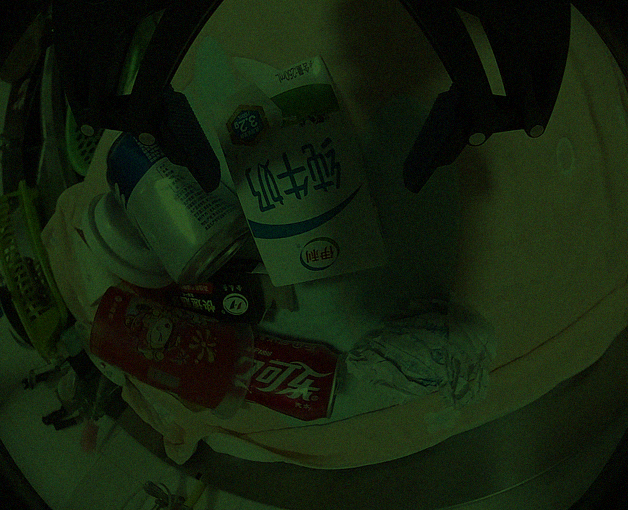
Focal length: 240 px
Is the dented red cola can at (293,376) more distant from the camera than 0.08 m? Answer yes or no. Yes
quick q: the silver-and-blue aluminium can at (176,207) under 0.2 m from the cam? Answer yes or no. Yes
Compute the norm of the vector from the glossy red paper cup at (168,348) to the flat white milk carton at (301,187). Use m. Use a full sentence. Going straight from the glossy red paper cup at (168,348) to the flat white milk carton at (301,187) covers 0.129 m.
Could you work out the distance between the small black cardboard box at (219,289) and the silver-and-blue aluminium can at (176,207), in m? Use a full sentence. Measured in 3D, the distance from the small black cardboard box at (219,289) to the silver-and-blue aluminium can at (176,207) is 0.081 m.
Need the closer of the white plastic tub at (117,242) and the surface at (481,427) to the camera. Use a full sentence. Between the white plastic tub at (117,242) and the surface at (481,427), the one closer to the camera is the white plastic tub at (117,242).
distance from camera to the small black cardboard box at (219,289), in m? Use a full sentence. The small black cardboard box at (219,289) lies at roughly 0.174 m from the camera.
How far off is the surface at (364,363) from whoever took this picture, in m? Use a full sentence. Looking through the camera, the surface at (364,363) is about 0.135 m away.
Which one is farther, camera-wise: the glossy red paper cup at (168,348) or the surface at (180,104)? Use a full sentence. As for the glossy red paper cup at (168,348) and the surface at (180,104), the farther away is the glossy red paper cup at (168,348).
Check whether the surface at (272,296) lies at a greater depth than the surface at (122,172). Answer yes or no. Yes
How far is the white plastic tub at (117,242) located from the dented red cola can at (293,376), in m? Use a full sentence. From the white plastic tub at (117,242) to the dented red cola can at (293,376) it is 0.145 m.
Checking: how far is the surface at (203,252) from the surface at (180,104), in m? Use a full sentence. The surface at (203,252) and the surface at (180,104) are 0.073 m apart.
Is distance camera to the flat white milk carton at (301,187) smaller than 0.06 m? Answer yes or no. No
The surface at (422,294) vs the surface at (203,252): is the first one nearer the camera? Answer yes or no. No
